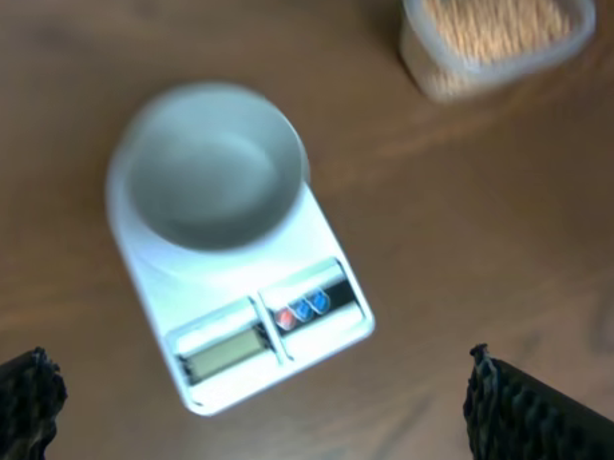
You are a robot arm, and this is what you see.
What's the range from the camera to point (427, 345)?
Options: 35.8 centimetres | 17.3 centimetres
35.8 centimetres
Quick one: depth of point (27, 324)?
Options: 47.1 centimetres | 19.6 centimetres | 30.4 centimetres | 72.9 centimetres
30.4 centimetres
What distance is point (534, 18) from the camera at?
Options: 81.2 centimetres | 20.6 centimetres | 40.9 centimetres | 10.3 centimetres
40.9 centimetres
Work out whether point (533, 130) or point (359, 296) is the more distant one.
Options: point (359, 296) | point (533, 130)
point (533, 130)
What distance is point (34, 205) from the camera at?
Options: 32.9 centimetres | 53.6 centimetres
32.9 centimetres
